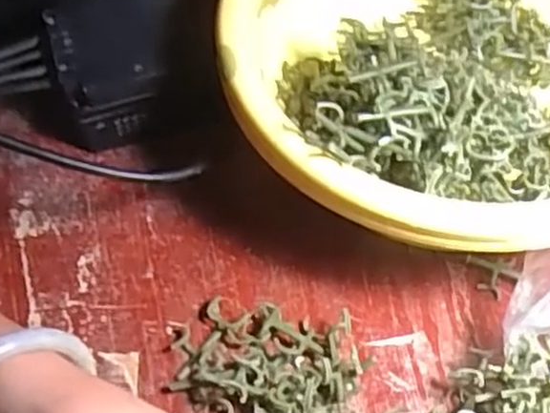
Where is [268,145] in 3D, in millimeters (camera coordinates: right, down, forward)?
(-2, -25, 304)

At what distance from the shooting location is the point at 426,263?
0.361 metres

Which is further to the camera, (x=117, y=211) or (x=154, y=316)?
(x=117, y=211)

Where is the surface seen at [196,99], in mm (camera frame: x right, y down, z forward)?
(-41, -57, 398)

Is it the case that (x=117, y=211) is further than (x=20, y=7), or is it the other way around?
(x=20, y=7)

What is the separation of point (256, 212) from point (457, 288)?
11.2 cm

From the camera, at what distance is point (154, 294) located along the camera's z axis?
0.363 meters

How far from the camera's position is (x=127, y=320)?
35.6 centimetres

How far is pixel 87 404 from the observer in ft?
0.800

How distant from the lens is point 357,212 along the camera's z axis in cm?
29.3

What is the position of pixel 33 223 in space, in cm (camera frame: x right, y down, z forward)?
(-12.3, 0.9, 39.0)

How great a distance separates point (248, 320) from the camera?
1.118 ft

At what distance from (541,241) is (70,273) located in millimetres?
225

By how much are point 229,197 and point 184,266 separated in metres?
0.045

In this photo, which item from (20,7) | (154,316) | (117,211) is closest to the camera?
(154,316)

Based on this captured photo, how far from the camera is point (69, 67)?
1.266 feet

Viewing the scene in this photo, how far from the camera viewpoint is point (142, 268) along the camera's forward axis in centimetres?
37.1

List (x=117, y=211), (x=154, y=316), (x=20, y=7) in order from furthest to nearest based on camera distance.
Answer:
(x=20, y=7) → (x=117, y=211) → (x=154, y=316)

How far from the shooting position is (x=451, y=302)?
1.148 ft

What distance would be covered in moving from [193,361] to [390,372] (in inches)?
3.55

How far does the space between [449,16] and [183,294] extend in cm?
21.8

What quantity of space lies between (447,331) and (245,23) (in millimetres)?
180
